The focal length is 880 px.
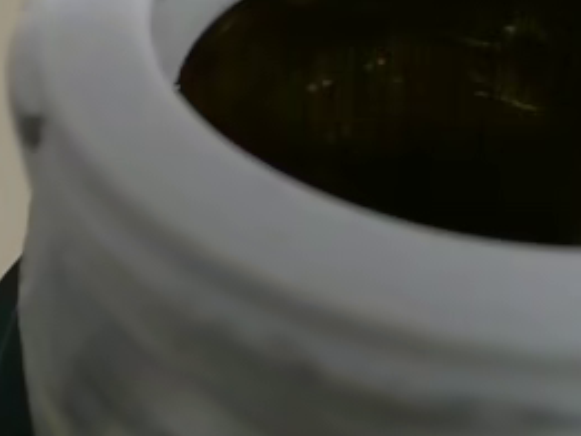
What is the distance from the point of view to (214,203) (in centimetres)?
5.8

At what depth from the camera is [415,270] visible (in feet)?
0.184

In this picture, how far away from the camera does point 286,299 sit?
0.055 m

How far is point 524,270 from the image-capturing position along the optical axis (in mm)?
56

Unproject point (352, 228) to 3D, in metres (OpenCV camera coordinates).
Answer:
(0.004, 0.001, 0.057)

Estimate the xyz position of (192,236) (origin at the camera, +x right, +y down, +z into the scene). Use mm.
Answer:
(-6, 1, 57)

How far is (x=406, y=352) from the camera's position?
0.178 feet

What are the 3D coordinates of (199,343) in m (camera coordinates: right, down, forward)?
(-0.006, 0.008, 0.057)

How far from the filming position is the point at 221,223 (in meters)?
0.057

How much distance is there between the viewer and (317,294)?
2.16 inches

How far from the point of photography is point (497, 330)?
5.4cm

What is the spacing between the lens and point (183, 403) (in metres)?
0.060
